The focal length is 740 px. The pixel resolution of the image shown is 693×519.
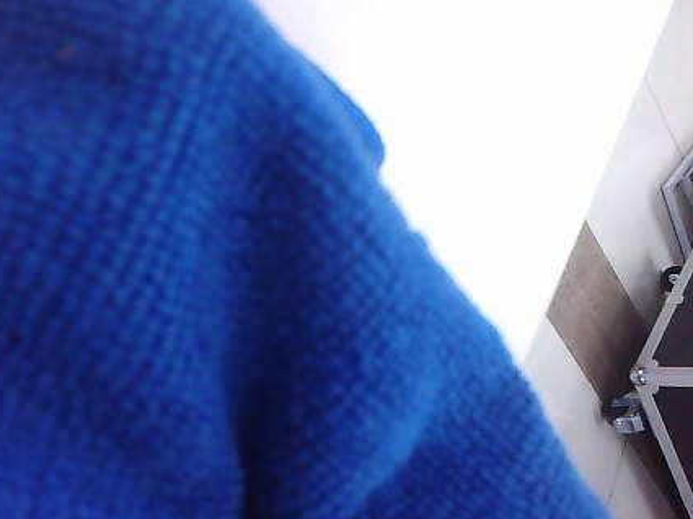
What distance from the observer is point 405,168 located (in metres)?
0.149

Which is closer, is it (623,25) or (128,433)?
(128,433)

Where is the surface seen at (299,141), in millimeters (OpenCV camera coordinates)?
(-5, -13, 79)

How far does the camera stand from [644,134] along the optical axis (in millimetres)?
2014

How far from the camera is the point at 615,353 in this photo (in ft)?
5.706

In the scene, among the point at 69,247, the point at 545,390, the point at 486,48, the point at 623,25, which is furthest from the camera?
the point at 545,390

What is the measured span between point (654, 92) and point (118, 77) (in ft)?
7.404

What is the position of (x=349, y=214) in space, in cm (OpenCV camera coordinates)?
(0.0, -0.5, 8.0)

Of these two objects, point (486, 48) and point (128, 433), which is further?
point (486, 48)

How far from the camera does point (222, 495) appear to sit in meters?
0.082

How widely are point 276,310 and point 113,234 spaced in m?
0.019

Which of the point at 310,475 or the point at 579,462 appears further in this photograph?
the point at 579,462

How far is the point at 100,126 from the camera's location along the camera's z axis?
74 mm

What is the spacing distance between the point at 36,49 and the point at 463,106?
108mm

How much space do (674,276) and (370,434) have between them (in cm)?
197.9

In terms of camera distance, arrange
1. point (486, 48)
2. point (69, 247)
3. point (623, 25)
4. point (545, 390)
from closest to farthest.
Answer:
point (69, 247), point (486, 48), point (623, 25), point (545, 390)

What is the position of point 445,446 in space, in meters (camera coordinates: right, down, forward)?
(0.012, 0.022, 0.089)

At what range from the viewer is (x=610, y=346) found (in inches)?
68.09

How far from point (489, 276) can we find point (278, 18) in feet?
0.245

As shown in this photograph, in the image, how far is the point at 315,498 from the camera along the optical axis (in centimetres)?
8.2

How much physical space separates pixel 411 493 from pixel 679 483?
1758mm

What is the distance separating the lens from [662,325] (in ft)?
5.462

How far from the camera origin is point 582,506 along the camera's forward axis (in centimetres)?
9.3
